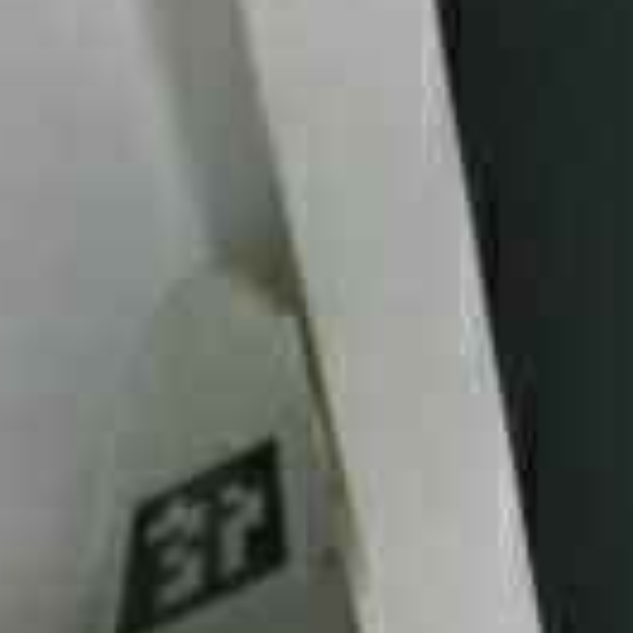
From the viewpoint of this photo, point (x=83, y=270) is 14 centimetres away.
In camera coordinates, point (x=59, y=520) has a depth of 15 centimetres.
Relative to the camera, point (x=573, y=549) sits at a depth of 17 centimetres.
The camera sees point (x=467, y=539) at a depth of 14 centimetres.
